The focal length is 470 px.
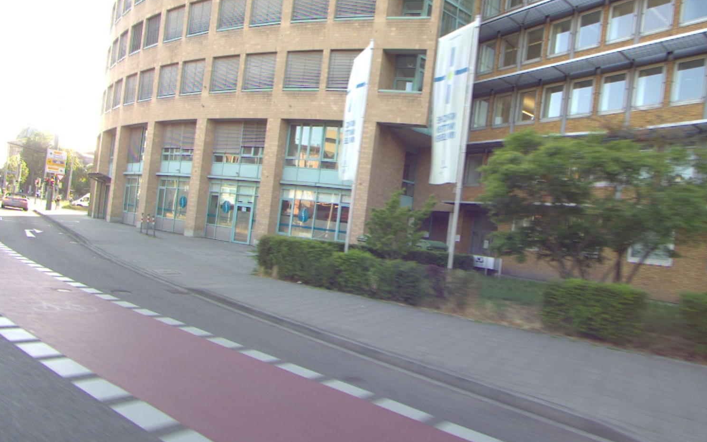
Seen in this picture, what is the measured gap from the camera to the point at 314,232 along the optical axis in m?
25.1

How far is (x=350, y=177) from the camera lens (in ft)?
48.0

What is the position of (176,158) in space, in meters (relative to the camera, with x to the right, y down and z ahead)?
(-12.07, -4.08, 33.54)

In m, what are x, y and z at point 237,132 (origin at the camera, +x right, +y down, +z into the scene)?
(-6.67, -4.86, 28.00)

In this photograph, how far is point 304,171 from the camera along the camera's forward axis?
25580 millimetres

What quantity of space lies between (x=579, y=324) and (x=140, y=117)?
3238cm

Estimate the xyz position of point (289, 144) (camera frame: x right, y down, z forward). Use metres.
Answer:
(-3.45, -4.03, 26.27)

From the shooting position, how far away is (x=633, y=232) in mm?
9130

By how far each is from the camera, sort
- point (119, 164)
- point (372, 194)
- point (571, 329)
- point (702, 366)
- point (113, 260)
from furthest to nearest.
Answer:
1. point (119, 164)
2. point (372, 194)
3. point (113, 260)
4. point (571, 329)
5. point (702, 366)

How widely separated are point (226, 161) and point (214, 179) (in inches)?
48.2

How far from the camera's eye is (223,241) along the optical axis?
91.9 feet

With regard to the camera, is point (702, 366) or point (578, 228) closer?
point (702, 366)

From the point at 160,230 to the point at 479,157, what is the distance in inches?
822

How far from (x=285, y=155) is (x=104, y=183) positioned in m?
21.2

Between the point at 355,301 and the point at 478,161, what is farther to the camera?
the point at 478,161

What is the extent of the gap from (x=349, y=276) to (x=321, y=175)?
1464 centimetres

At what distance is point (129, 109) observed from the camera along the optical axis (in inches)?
1370

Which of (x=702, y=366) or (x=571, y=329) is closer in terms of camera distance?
(x=702, y=366)

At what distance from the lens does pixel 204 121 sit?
93.8 ft

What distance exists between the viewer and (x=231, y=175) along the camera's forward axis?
2808cm

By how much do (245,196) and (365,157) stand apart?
325 inches

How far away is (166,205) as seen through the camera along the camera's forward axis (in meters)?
31.9

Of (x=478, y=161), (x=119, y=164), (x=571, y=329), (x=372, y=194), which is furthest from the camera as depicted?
(x=119, y=164)
